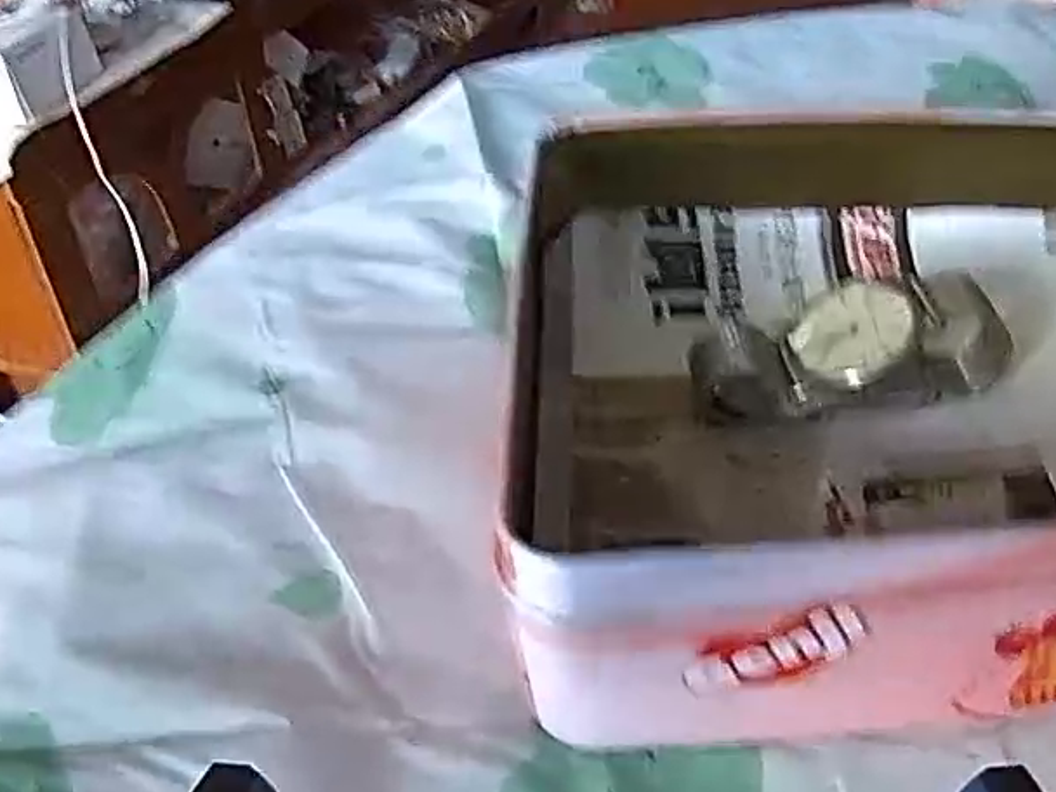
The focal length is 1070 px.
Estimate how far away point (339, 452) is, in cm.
23.4
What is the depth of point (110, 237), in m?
1.08
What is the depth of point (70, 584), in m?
0.20
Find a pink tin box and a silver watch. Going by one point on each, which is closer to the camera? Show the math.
Pink tin box: at (808, 634), depth ≈ 16.6 cm
Silver watch: at (876, 337), depth ≈ 23.1 cm
Depths: 16.6 < 23.1
Closer: pink tin box
